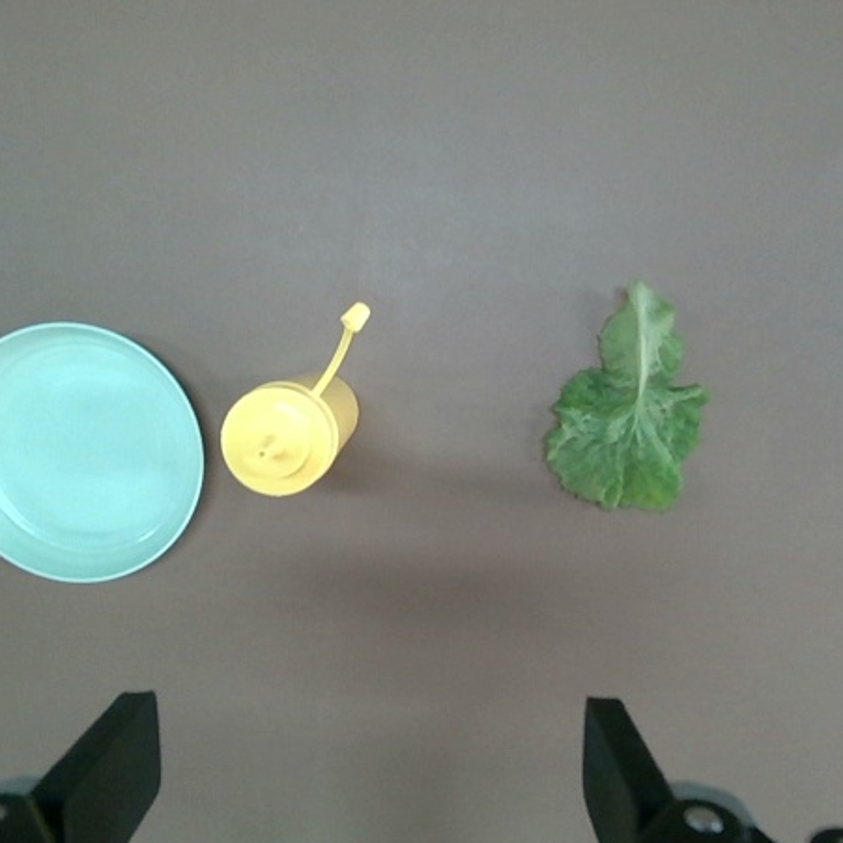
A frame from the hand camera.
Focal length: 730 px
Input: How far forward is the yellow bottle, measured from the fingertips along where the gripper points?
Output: 9.2 inches
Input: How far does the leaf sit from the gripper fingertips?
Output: 16.7 inches
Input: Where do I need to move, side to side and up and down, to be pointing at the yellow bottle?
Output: 2.5 inches left, then 1.7 inches up
